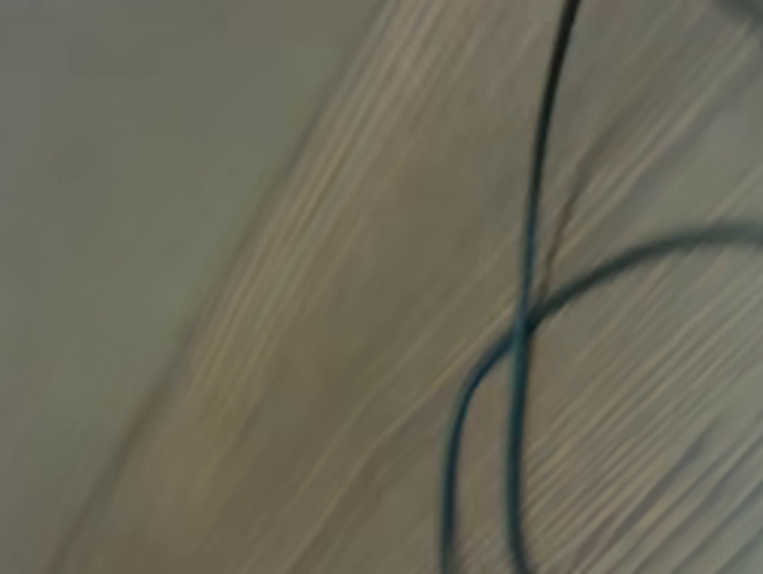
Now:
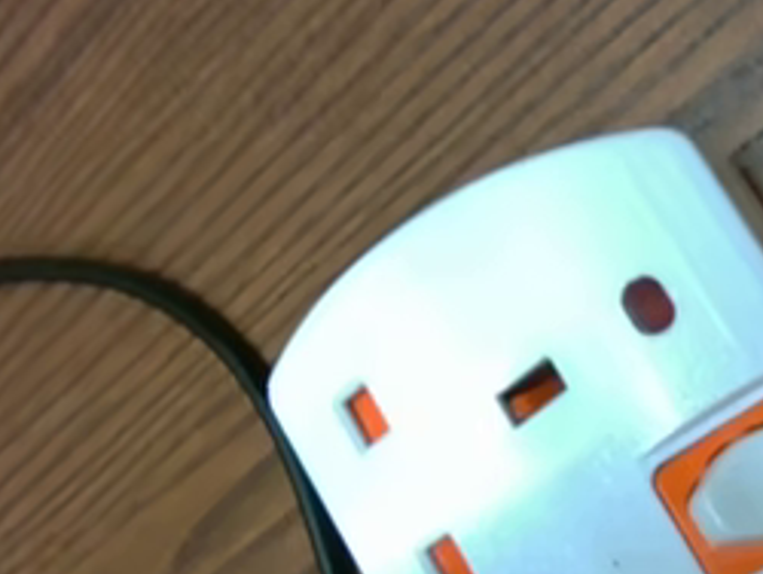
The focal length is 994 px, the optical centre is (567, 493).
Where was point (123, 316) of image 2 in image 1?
[740, 258]
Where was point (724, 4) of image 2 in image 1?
out of view
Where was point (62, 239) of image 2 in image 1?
[699, 224]
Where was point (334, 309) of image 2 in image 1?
out of view
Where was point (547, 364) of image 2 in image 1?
out of view
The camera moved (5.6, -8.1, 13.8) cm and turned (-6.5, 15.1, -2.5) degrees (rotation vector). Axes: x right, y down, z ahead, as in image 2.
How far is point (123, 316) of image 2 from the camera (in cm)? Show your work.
In image 1: (740, 258)
Lens distortion: small
With the camera's turn undone = (740, 258) rotated by (6.5, -15.1, 2.5) degrees = (490, 141)
Shift in x = 490 - 123 = 367 px
Pixels from centre = 490 - 567 = -77 px
Depth = (focal length · move right - pixels from centre · move ahead) / shift = (994 · 5.6 - (-77) · 13.8) / 367 = (5566.4 - (-1062.6)) / 367 = 6629 / 367 = 18.1 cm
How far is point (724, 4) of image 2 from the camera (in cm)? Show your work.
In image 1: out of view, so can't triangulate
Estimated depth ≈ 12.6 cm
